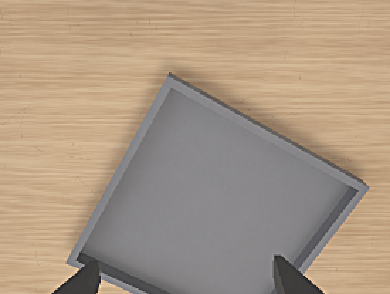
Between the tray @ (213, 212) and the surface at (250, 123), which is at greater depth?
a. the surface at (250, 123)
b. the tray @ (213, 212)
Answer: b
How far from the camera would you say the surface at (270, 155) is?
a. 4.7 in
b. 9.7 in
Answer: b
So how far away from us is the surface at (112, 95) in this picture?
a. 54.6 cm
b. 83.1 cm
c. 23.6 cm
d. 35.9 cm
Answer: c
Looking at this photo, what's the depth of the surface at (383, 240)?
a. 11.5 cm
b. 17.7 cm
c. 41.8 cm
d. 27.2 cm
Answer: d
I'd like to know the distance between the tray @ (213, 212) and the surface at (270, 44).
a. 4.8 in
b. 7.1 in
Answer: a
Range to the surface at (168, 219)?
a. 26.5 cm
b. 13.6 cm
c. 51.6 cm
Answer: a
